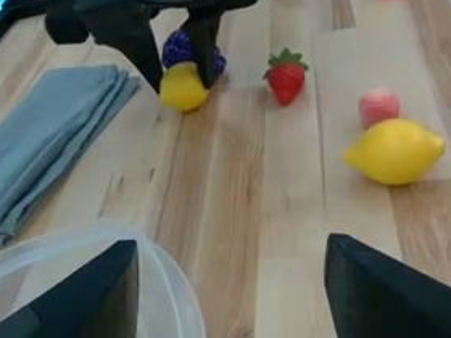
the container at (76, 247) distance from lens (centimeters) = 40.2
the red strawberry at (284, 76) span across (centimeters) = 3.6
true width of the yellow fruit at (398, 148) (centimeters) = 4.7
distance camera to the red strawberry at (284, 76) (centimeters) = 45.0
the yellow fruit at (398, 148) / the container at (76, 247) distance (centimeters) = 24.2
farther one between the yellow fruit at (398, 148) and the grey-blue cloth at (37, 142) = grey-blue cloth
